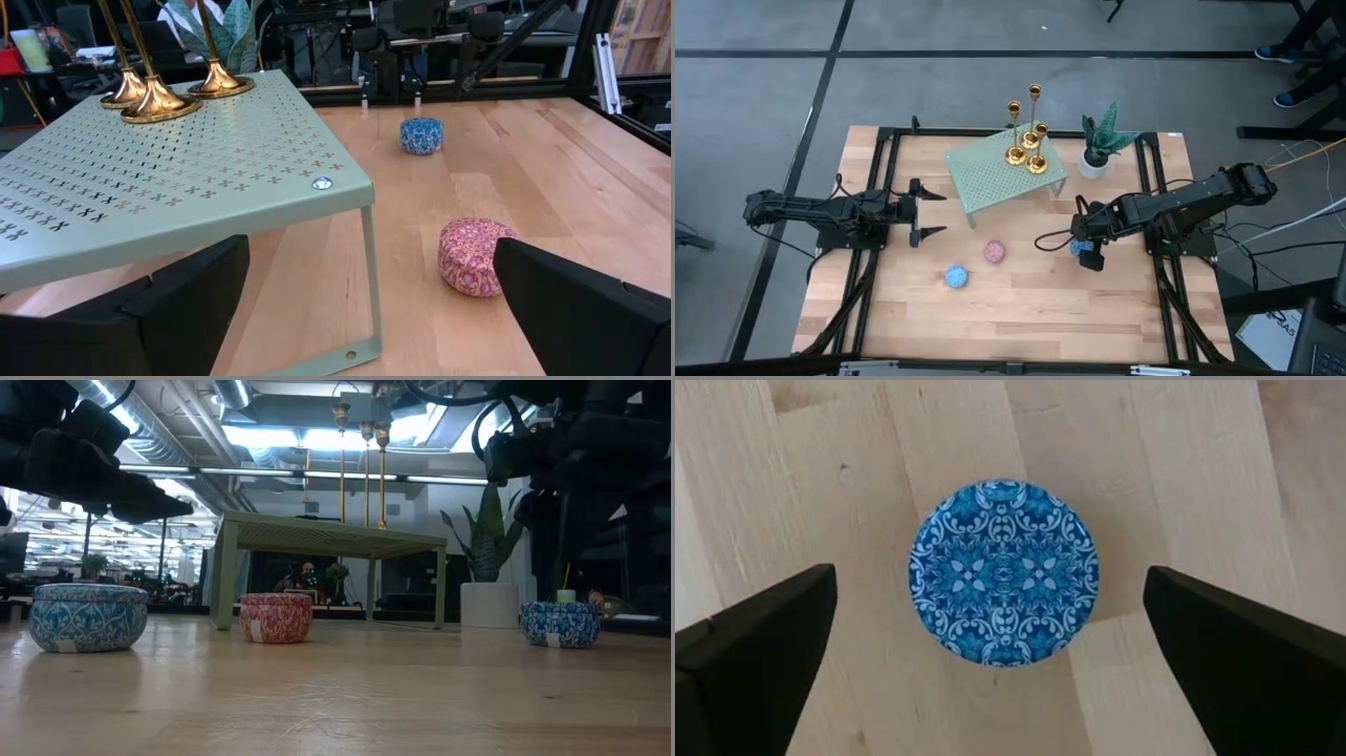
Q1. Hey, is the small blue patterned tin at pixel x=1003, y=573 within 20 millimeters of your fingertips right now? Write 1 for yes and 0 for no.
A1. 0

